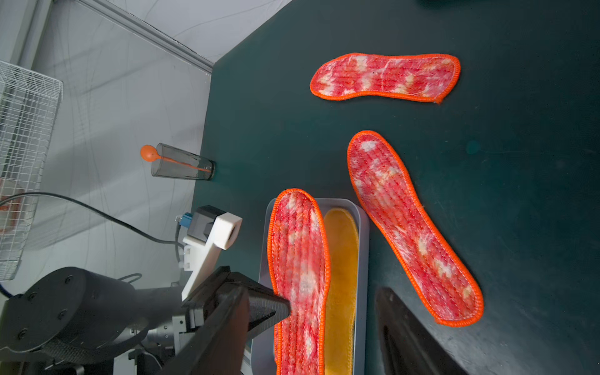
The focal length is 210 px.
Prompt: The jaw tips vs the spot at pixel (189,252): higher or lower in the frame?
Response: lower

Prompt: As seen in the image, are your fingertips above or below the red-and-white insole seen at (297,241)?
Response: below

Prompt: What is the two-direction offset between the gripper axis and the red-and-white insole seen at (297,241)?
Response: 1.2 cm to the left / 7.6 cm down

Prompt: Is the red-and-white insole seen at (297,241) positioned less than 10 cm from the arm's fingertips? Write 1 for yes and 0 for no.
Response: 0

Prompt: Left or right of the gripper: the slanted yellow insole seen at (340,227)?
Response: right

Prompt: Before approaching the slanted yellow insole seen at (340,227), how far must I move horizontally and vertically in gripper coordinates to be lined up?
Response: 4.6 cm to the right / 9.5 cm down

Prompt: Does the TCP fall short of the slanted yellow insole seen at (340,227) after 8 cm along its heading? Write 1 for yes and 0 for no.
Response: 1

